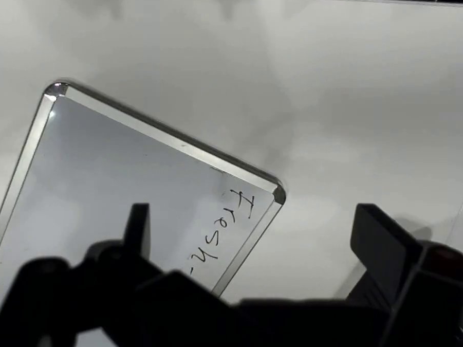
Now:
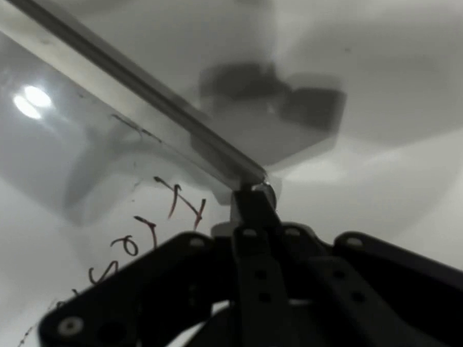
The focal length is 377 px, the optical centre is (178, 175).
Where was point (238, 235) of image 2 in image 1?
on the gripper
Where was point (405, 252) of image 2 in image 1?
on the gripper
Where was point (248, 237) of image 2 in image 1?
on the gripper
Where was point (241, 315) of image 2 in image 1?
on the gripper
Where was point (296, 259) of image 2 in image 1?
on the gripper
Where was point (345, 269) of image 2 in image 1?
on the gripper
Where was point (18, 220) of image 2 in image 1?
hidden
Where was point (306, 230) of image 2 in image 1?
on the gripper
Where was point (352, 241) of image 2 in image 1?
on the gripper
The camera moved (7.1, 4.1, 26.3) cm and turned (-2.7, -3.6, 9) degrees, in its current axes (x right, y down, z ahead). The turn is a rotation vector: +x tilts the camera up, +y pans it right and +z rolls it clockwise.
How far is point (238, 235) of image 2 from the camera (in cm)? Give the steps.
Match in image 1: it moves with the camera, so can't triangulate
Depth by eye ≈ 12.5 cm
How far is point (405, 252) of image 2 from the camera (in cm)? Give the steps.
Match in image 1: it moves with the camera, so can't triangulate
Depth by eye ≈ 11.5 cm
